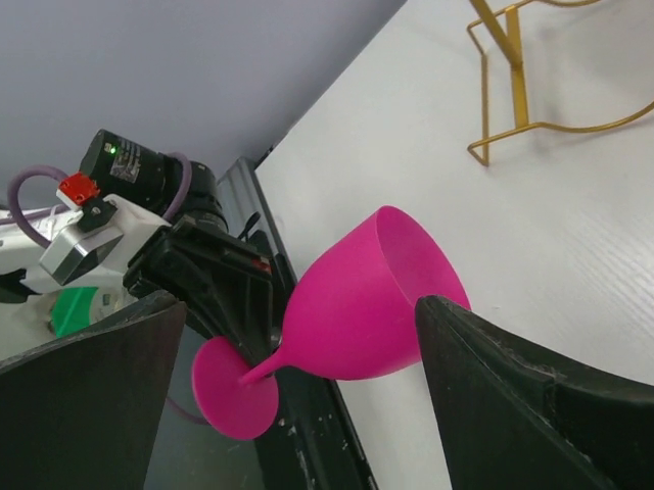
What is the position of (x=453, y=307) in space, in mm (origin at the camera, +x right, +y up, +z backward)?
(34, -17, -122)

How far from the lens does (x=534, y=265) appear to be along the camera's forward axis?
406mm

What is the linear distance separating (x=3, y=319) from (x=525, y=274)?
2.63 meters

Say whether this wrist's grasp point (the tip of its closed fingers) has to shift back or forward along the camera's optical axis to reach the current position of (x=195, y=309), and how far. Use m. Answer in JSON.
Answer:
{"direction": "forward", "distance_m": 0.176}

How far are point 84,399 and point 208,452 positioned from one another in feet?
1.98

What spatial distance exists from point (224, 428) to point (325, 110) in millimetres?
534

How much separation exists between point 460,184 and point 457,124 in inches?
3.14

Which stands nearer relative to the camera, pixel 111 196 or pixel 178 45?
pixel 111 196

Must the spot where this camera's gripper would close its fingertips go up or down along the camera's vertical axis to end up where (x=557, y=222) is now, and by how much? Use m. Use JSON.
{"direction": "up", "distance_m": 0.038}

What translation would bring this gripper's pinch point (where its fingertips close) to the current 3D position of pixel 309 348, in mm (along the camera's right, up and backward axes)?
(0, -39, -90)

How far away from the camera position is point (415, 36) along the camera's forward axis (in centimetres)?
61.5

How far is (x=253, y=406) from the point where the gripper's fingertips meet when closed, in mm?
187

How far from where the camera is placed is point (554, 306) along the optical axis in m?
0.39

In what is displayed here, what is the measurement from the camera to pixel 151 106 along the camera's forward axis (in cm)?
68.3

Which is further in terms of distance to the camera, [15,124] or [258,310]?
[15,124]

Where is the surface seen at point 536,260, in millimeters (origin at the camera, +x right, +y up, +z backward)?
(190, -14, -407)

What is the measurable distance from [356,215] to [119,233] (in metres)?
0.33

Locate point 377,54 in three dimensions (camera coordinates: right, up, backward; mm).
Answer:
(75, 284, -656)

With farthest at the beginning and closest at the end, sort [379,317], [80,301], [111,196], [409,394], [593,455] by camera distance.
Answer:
[80,301] > [409,394] > [111,196] > [379,317] > [593,455]

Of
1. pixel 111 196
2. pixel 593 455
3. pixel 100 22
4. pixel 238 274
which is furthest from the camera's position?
pixel 100 22

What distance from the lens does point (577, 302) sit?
374mm

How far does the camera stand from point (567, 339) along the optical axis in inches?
14.57

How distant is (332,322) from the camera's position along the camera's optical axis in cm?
22.3

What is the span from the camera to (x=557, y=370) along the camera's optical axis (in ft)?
0.26

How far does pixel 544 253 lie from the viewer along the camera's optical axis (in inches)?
15.94

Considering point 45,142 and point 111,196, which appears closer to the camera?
point 111,196

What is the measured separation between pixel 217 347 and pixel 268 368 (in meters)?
0.05
